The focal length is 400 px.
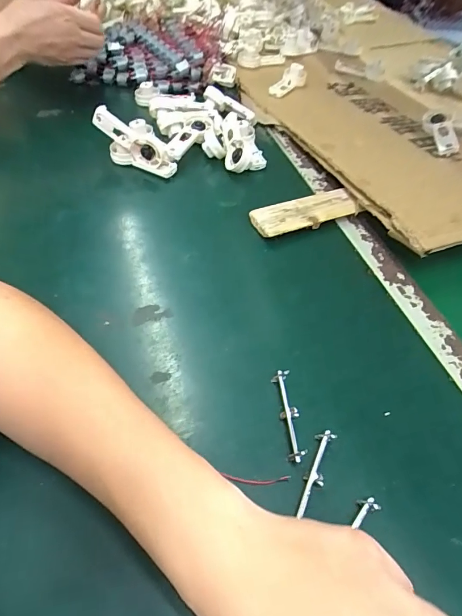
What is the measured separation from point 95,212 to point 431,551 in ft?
1.464

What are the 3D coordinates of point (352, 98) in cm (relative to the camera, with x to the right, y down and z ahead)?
(19.8, -34.0, 65.0)

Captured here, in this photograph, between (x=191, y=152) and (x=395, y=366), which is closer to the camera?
(x=395, y=366)

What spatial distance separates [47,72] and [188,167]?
356 millimetres

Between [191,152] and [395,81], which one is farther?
[395,81]

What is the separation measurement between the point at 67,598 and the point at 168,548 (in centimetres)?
8.9

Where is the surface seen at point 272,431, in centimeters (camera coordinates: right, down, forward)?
(3.2, 9.5, 30.6)

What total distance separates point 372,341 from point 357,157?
26.1cm

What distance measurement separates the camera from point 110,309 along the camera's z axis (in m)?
0.372

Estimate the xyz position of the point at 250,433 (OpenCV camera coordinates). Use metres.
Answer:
(0.015, 0.096, 0.306)

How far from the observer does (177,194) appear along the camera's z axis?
1.615 feet

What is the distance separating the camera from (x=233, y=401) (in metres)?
0.321

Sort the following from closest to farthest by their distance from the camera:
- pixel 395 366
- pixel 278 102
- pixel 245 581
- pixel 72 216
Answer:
pixel 245 581 → pixel 395 366 → pixel 72 216 → pixel 278 102

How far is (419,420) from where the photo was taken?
32.2 centimetres

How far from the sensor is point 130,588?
0.235 meters

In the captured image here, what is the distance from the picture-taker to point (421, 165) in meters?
0.514

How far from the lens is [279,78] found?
0.661 m

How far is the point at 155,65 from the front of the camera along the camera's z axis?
649mm

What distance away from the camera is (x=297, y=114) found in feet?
1.971

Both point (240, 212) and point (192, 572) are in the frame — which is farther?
point (240, 212)

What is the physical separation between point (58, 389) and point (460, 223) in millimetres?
419

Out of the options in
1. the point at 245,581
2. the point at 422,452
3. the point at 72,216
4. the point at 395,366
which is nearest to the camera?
the point at 245,581

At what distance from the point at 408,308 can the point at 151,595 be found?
326 millimetres
